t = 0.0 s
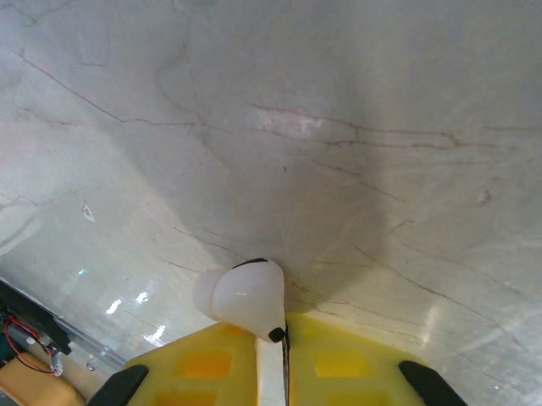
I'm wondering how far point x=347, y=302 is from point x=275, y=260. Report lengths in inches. 0.7 inches
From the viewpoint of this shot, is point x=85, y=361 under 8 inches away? Nope
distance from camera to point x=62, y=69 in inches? 2.9 inches
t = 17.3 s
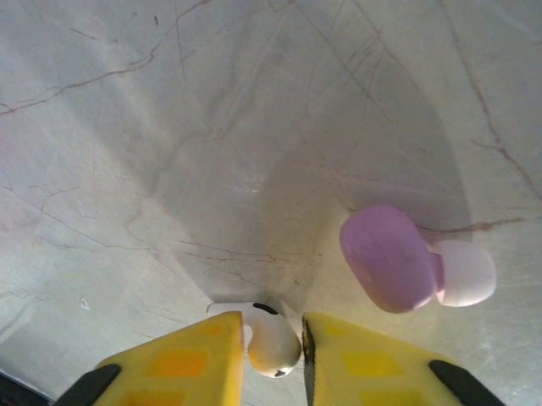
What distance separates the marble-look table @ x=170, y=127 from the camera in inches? 3.1 inches
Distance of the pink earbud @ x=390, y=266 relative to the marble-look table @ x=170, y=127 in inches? 2.2 inches
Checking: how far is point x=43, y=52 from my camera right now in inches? 3.2 inches
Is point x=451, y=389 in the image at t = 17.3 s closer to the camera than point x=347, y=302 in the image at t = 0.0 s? Yep
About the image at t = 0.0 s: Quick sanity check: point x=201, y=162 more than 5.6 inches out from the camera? Nope
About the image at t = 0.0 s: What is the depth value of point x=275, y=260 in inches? 3.1 inches
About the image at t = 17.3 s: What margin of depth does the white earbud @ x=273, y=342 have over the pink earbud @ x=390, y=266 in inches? 1.3 inches
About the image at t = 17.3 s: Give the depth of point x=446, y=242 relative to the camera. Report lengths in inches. 2.4 inches
